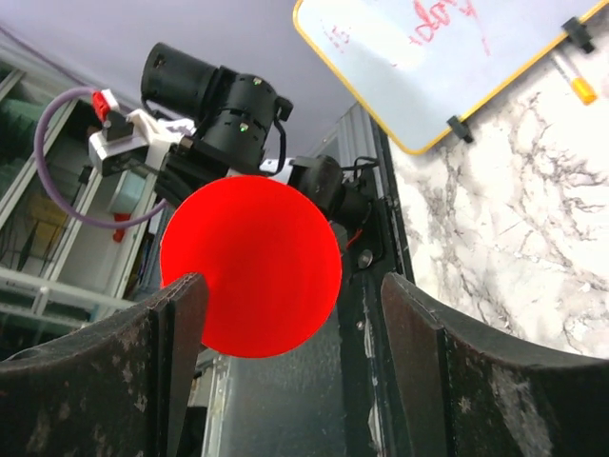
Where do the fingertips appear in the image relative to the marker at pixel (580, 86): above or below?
below
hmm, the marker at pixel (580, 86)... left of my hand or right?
right
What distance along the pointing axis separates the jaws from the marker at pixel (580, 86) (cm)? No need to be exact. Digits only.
28
